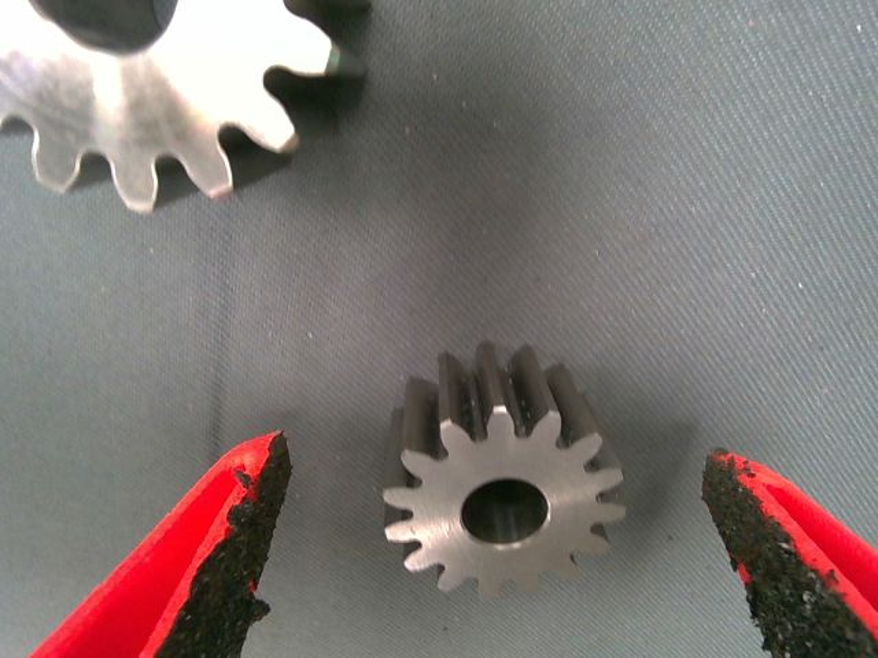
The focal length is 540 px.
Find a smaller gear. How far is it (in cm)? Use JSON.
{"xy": [504, 476], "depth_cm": 9.0}
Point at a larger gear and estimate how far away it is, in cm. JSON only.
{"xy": [151, 103], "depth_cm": 6.0}
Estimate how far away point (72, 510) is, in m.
0.122
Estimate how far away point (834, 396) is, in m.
0.118
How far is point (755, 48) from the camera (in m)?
0.088
